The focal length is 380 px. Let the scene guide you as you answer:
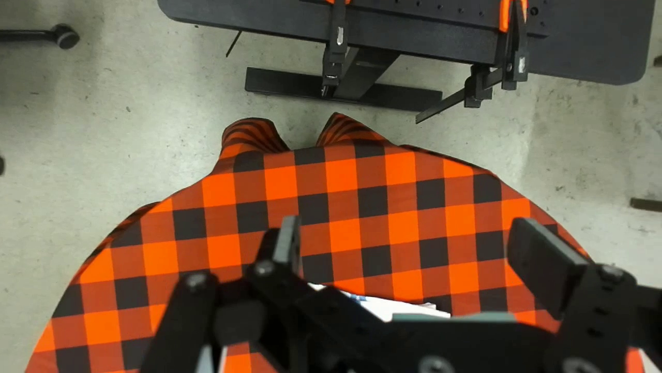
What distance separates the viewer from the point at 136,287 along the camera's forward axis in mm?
492

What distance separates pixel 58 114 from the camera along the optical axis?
1187 mm

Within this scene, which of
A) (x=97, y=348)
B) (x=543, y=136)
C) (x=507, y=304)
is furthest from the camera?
(x=543, y=136)

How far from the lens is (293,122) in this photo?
125.5 cm

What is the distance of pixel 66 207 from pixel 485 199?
1.253 meters

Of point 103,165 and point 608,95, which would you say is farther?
point 608,95

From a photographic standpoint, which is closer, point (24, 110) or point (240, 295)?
point (240, 295)

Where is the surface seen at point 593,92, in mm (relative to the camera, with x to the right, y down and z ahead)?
(944, -340, 1361)

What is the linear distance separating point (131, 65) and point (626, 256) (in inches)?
73.38

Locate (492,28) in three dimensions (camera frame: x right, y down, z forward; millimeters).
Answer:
(195, -191, 457)

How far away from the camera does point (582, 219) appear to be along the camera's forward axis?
1.393 metres

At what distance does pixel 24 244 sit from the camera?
3.925 feet

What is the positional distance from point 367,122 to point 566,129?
0.721 metres

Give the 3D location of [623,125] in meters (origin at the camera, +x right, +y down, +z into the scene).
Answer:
(1.063, -0.226, 1.379)

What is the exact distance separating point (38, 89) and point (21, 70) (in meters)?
0.075

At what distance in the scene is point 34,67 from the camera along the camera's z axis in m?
1.174

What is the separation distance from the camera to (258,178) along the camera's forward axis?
1.640 ft

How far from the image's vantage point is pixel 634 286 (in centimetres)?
11.1

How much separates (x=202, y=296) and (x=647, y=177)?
1.772 meters

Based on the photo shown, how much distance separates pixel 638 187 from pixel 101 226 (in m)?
1.889

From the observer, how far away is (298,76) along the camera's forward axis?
1208 millimetres

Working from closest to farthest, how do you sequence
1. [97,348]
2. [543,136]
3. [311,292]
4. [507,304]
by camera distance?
[311,292]
[97,348]
[507,304]
[543,136]

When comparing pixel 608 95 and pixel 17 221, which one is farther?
pixel 608 95
